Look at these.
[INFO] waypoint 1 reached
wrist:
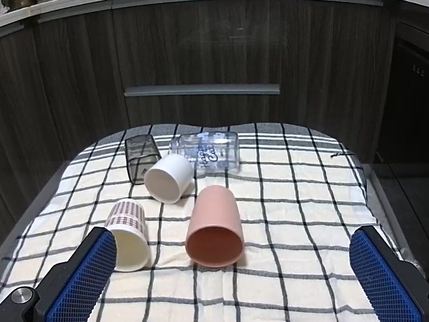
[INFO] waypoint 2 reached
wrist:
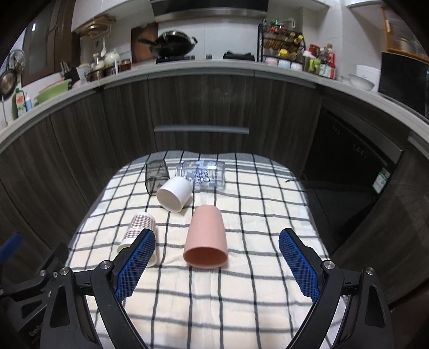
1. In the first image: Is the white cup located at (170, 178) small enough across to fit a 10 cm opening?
Yes
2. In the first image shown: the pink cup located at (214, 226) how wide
It's about 6.5 cm across.
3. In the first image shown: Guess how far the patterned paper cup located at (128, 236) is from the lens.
It's about 36.0 cm away.
